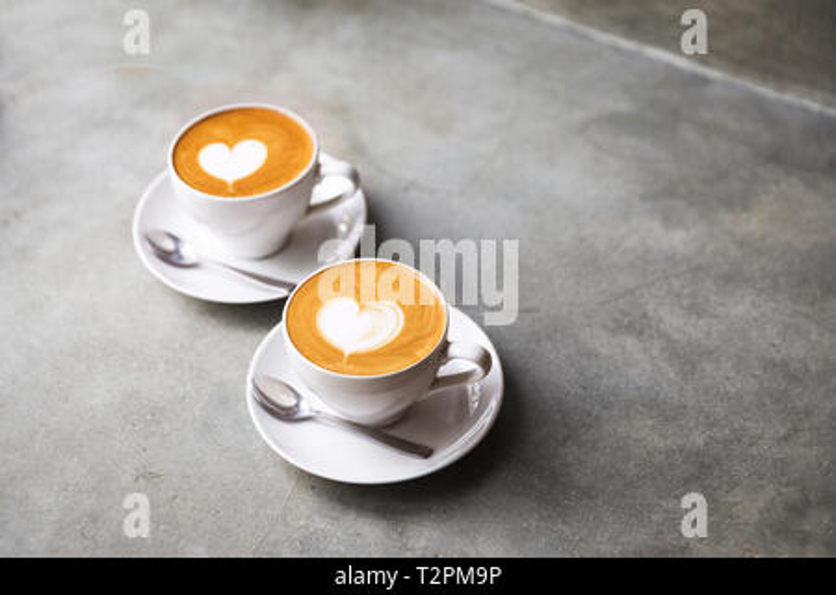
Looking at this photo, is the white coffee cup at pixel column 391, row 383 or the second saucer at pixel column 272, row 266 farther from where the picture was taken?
second saucer

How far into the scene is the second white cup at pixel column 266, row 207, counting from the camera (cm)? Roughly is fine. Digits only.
83

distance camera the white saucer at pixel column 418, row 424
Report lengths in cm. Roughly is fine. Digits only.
77

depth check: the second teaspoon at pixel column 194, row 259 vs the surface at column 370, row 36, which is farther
surface at column 370, row 36

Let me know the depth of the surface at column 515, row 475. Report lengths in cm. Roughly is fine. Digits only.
77

